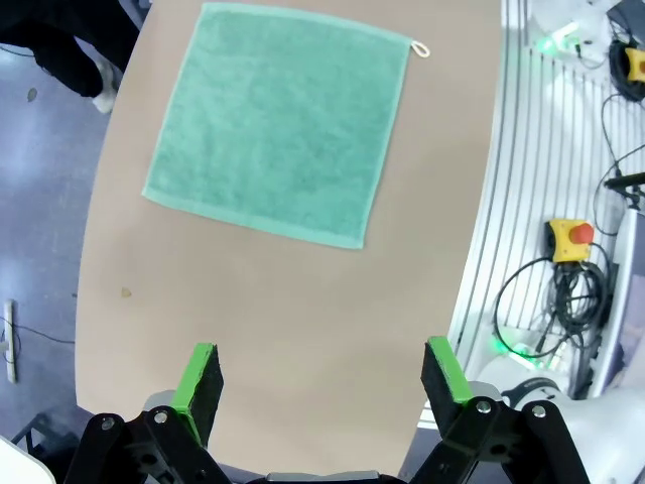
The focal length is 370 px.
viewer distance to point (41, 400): 150.3 centimetres
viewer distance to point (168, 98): 50.4 centimetres
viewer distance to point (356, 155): 50.2 centimetres
